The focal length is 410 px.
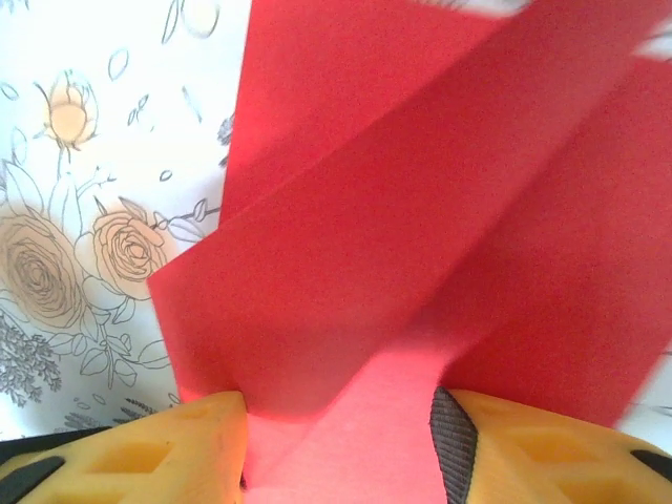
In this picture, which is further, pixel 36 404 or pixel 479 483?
pixel 36 404

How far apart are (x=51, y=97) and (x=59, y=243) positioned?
0.042 meters

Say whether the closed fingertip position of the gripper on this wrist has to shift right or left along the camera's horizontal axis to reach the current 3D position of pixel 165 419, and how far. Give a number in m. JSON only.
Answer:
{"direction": "left", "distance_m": 0.033}

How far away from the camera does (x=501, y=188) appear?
73 mm

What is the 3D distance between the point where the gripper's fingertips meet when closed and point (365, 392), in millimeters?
7

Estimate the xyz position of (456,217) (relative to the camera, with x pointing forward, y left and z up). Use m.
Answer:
(0.077, -0.022, 0.006)

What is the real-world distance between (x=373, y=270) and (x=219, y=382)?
0.172 feet

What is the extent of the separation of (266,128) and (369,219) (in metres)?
0.030

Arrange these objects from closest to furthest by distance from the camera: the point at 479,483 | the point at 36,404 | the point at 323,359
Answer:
the point at 479,483 < the point at 323,359 < the point at 36,404

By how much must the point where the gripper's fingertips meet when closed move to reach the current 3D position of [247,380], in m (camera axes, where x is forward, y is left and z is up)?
(0.008, 0.024, 0.004)

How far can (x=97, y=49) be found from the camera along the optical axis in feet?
0.315

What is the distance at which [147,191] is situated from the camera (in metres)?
0.104

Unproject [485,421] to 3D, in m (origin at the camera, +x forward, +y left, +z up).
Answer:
(0.072, -0.026, -0.030)

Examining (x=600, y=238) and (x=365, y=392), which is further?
(x=365, y=392)

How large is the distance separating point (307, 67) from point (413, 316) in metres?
0.054

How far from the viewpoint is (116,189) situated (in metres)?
0.107

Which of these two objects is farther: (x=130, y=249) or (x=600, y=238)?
(x=130, y=249)

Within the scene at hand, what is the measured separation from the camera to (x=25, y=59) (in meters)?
0.104

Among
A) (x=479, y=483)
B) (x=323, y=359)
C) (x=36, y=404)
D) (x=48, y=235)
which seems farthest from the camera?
(x=36, y=404)

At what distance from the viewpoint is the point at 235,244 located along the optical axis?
0.291 ft

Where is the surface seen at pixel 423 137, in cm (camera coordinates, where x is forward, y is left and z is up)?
(7.5, -1.5, 2.1)

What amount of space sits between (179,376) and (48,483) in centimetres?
5.5

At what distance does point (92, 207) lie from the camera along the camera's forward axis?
112 mm

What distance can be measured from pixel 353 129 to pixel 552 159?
3.6 centimetres

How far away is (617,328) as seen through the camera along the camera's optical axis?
75 mm

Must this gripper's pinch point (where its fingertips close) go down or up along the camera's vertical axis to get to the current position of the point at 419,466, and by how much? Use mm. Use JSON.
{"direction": "down", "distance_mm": 18}

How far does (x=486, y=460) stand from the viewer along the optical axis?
0.216ft
